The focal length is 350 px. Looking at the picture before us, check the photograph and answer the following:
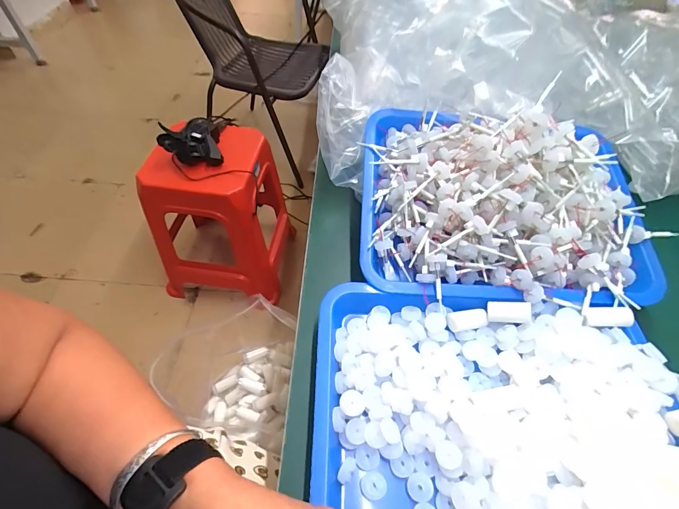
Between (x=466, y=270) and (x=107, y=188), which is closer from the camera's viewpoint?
(x=466, y=270)

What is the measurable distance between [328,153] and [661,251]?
45.3 centimetres

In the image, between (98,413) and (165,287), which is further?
(165,287)

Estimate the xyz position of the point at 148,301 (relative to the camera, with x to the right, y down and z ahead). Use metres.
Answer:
(-0.681, 0.168, 1.233)

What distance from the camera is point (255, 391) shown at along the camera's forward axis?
0.630 m

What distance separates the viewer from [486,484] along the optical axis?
280mm

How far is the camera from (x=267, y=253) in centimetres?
114.3

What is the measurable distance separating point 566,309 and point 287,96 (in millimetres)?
1335

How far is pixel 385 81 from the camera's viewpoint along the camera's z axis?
1.565ft

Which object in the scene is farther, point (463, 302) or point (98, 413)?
point (463, 302)

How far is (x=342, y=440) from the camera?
30.6 centimetres

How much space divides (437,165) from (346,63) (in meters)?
0.176

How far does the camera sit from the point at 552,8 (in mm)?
515

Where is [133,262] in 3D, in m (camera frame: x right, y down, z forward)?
(-0.762, 0.029, 1.285)

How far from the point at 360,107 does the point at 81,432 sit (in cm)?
45.0

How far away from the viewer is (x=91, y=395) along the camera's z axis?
246 mm

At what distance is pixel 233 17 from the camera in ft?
4.337

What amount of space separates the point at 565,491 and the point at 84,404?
36.9 centimetres

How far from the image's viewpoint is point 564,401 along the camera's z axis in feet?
1.047

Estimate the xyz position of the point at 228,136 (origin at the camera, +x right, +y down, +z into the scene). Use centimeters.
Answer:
(-32.2, -33.9, 101.8)

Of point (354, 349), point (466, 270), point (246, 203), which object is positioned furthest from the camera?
point (246, 203)

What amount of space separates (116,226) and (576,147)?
1.548 meters

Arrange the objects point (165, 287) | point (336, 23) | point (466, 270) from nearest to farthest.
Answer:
1. point (466, 270)
2. point (336, 23)
3. point (165, 287)
